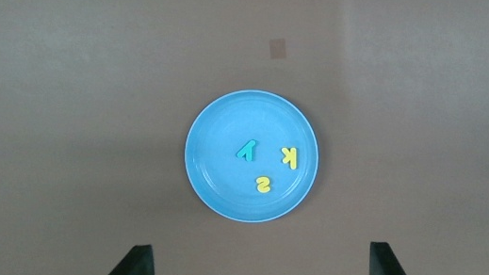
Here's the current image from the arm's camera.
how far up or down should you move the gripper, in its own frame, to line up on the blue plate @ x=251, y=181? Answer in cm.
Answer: It's 7.9 centimeters down in the gripper's frame.
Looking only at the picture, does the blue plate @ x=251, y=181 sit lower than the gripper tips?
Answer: No.
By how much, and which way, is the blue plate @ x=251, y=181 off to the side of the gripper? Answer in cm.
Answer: About 4.5 centimeters left.
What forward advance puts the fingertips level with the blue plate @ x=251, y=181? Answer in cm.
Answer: Roughly 39.3 centimeters ahead of the tips.
